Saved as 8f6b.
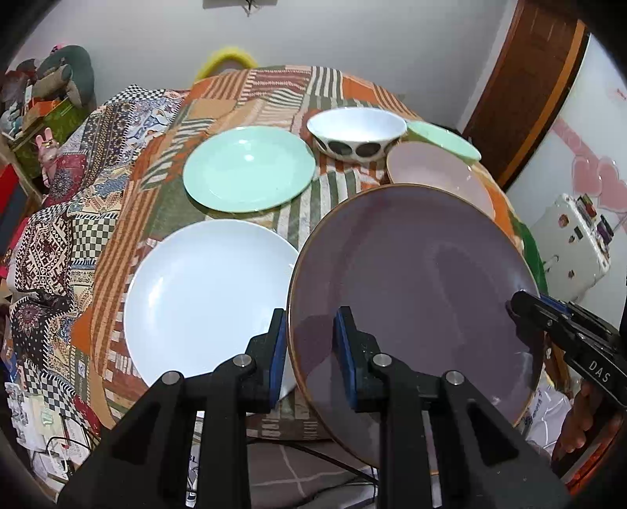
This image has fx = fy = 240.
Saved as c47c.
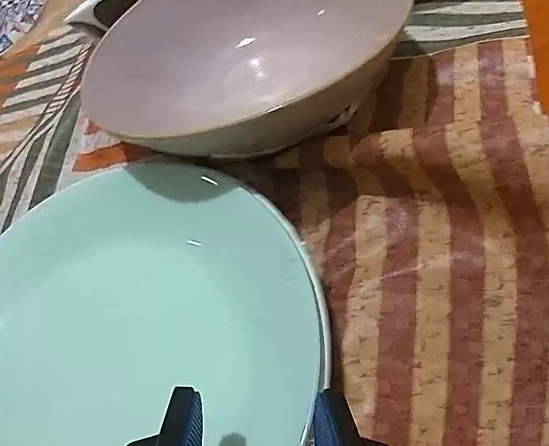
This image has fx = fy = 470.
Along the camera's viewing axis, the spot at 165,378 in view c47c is 156 millimetres out.
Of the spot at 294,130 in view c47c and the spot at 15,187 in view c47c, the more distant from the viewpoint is the spot at 15,187 in view c47c.
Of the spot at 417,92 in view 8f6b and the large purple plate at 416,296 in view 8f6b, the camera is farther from the spot at 417,92 in view 8f6b.
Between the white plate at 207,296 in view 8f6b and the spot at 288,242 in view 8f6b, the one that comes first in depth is the white plate at 207,296 in view 8f6b.
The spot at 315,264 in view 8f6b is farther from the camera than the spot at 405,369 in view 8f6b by 58 millimetres.
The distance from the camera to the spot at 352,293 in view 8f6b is 131 millimetres.
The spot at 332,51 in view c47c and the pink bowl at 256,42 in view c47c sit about 51 millimetres from each other.
